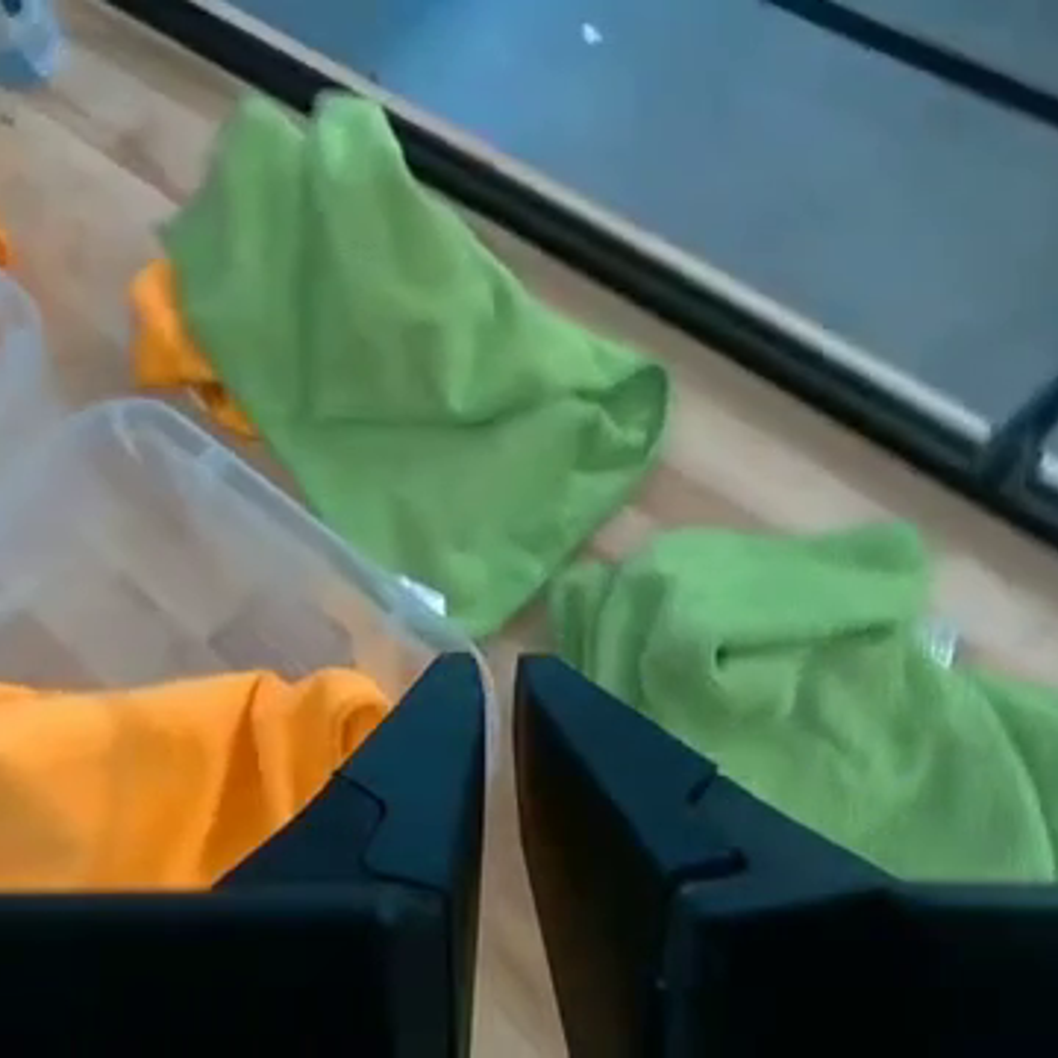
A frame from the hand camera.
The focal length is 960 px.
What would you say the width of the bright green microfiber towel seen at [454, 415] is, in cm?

I'd put it at 14 centimetres.

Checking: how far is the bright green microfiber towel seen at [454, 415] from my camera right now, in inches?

The bright green microfiber towel seen at [454, 415] sits about 18 inches away.

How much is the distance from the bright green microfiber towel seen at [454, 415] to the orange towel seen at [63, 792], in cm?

roughly 24 centimetres

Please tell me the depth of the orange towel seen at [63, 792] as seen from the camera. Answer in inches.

Maybe 13 inches.

